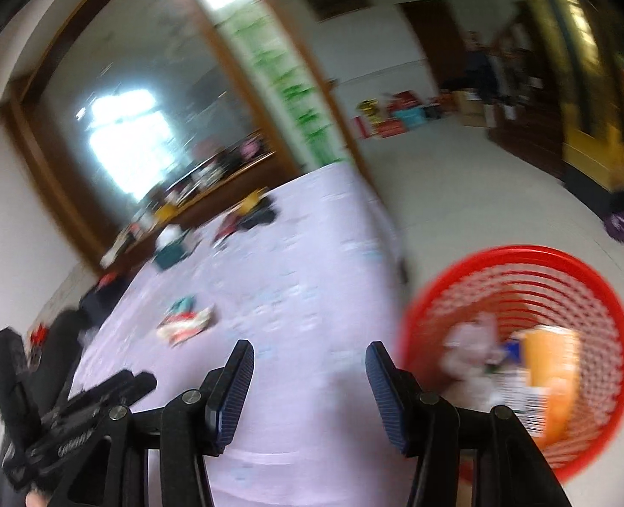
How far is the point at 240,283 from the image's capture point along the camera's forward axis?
0.448 m

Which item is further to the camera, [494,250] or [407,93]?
[407,93]

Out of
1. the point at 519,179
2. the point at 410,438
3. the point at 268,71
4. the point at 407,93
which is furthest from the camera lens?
the point at 407,93

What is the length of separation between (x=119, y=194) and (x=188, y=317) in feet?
4.282

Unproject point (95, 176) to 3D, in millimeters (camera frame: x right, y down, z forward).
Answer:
(-1314, -513, 1150)

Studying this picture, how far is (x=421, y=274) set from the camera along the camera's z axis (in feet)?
4.322

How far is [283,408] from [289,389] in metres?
0.021

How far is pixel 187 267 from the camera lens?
0.648 metres

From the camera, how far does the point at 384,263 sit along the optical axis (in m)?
0.329

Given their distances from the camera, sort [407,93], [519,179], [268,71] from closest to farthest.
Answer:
[268,71] → [519,179] → [407,93]

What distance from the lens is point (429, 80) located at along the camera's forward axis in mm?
3312

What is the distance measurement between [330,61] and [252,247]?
4.155 meters

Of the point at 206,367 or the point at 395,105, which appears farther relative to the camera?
the point at 395,105

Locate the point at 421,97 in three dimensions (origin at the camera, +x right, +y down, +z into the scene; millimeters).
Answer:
(1781, -2610, 3503)

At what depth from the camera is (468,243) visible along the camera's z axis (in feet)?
4.300

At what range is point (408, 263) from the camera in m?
1.427

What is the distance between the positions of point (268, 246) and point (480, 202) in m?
1.634

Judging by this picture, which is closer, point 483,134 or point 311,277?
point 311,277

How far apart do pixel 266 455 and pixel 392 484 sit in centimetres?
11.4

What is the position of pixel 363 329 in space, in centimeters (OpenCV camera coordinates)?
(5.1, 7.4, 24.7)

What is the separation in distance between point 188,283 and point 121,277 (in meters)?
1.142

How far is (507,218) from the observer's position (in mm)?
1282

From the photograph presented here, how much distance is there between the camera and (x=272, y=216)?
60.2 cm
